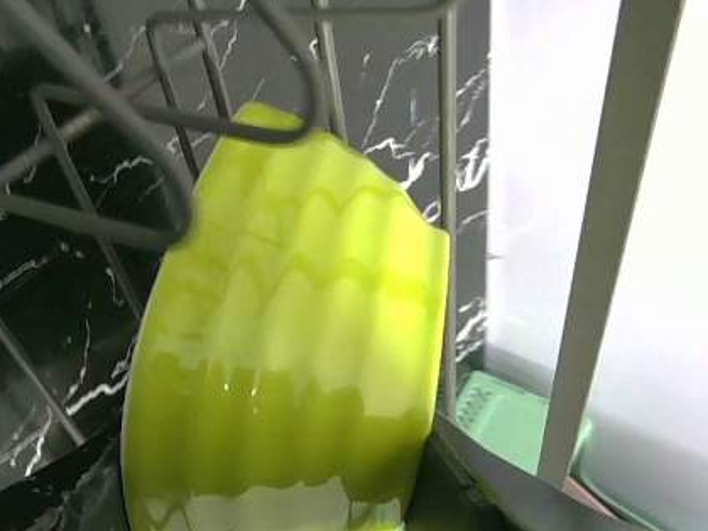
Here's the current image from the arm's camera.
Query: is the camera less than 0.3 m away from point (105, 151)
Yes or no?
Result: yes
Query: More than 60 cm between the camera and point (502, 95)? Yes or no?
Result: no
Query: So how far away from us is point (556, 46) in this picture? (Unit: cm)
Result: 33.3 cm
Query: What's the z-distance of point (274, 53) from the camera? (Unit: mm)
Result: 210 mm
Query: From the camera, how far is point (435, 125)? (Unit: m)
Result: 0.319 m
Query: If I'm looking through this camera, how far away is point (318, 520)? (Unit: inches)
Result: 4.2 in
